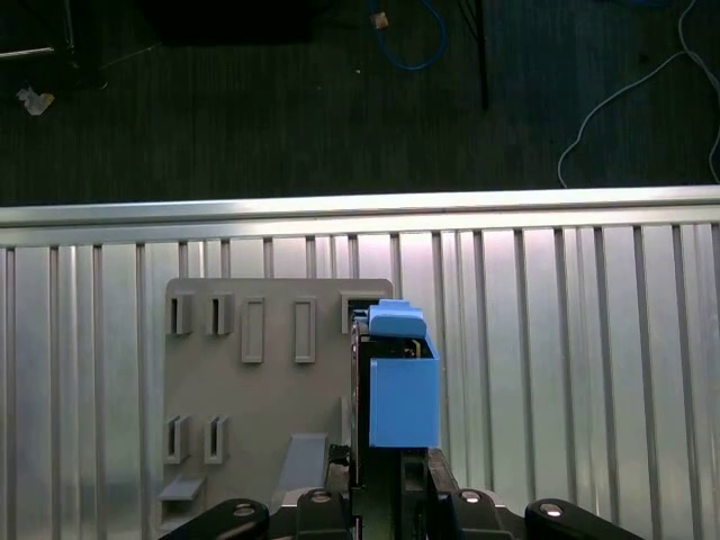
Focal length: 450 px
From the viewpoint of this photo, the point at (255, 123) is 124.4 centimeters away.
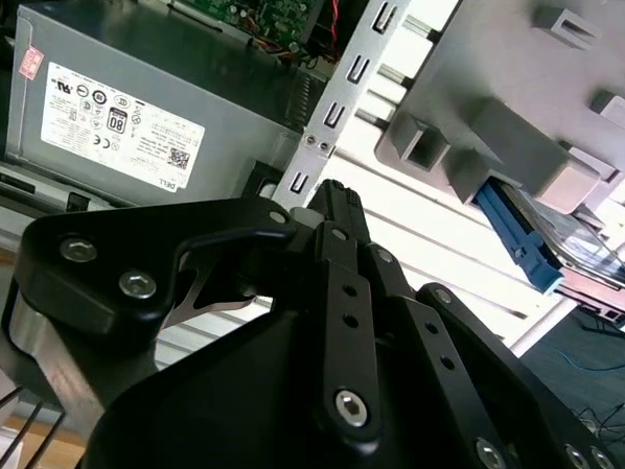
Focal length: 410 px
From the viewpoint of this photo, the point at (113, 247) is 7.9 centimeters away.
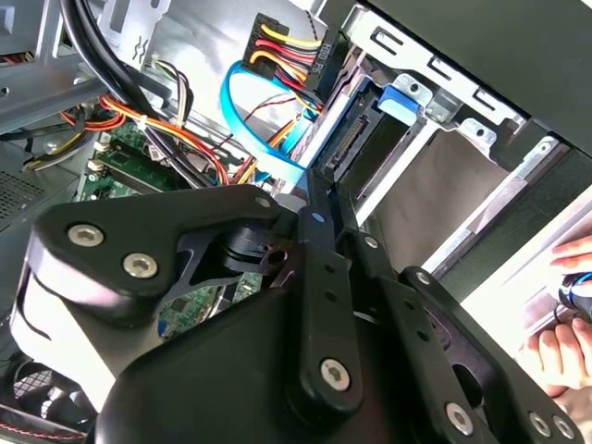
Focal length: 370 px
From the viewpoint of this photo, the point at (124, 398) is 5.3 centimeters away.
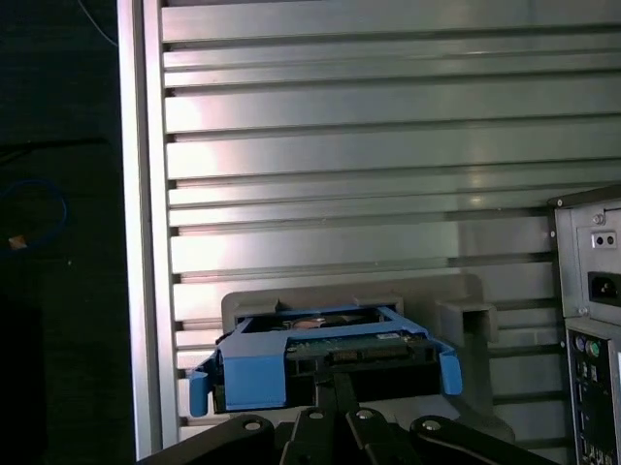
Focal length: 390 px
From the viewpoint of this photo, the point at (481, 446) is 9.4 centimeters away.
